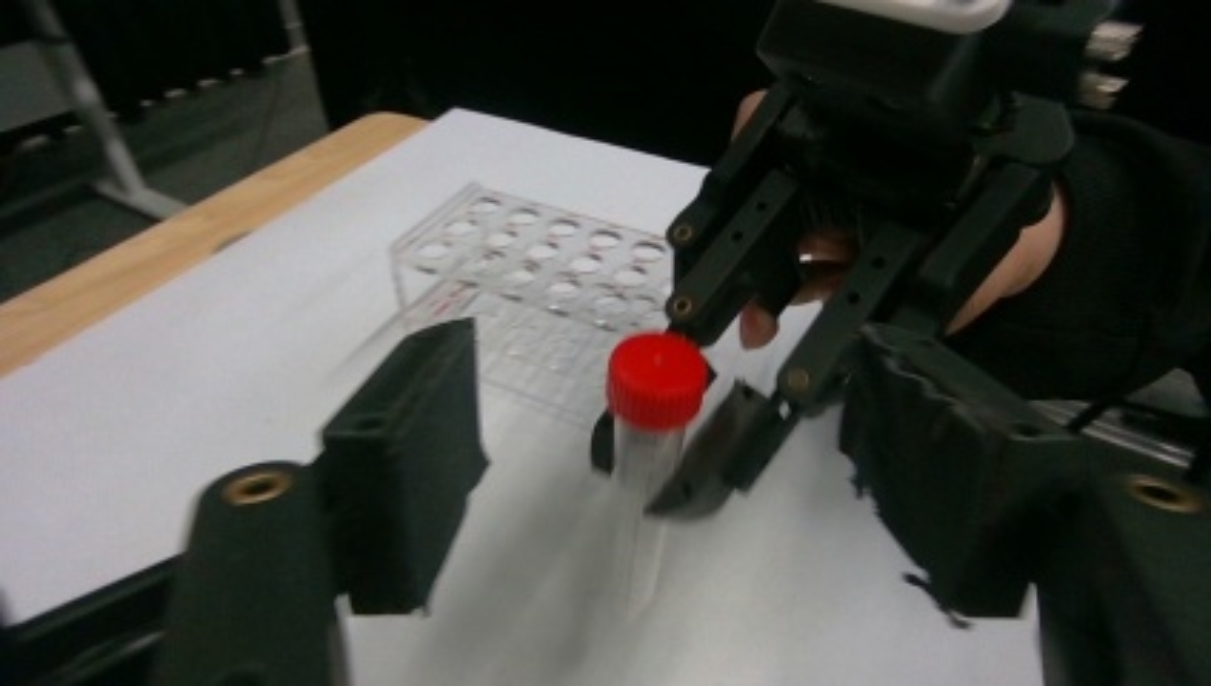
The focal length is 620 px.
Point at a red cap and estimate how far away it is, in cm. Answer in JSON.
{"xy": [658, 364], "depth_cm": 12.9}
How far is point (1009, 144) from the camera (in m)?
0.145
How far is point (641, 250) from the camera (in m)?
0.319
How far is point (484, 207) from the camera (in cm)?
34.3
